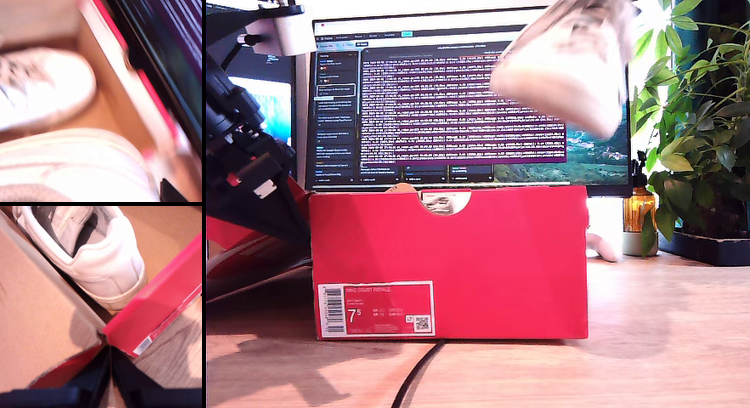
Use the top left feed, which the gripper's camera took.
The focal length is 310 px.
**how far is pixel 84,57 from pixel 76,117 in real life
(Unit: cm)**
About 8.2 centimetres apart.

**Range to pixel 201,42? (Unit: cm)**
Roughly 29.1 centimetres from the viewpoint.

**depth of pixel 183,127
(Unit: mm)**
Its depth is about 337 millimetres.

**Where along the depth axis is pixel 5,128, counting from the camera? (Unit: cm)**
Somewhere near 36.2 centimetres.

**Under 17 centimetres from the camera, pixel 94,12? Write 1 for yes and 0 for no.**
0

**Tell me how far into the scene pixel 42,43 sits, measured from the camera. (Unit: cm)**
That's 42.5 centimetres.

